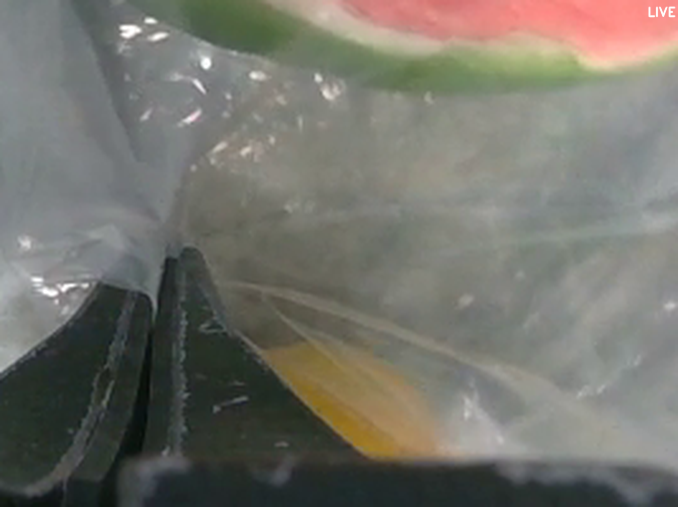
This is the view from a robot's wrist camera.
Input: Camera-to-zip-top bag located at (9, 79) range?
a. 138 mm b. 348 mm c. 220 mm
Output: a
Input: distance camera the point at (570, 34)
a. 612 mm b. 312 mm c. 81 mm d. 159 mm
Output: d
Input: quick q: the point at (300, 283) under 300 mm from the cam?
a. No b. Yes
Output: b
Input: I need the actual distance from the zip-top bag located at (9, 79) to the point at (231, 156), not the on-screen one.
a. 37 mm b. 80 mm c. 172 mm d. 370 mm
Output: a
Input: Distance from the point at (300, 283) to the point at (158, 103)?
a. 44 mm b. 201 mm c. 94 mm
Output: a
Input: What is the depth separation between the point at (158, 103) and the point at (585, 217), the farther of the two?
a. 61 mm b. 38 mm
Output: b
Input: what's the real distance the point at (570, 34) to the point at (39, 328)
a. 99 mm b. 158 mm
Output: a
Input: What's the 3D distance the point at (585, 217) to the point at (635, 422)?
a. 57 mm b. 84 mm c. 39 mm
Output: a
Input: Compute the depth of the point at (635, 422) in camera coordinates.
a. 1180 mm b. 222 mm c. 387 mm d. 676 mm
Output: b
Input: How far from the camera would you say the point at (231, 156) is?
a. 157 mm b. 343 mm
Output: a
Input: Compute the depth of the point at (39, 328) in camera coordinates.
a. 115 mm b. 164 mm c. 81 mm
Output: b
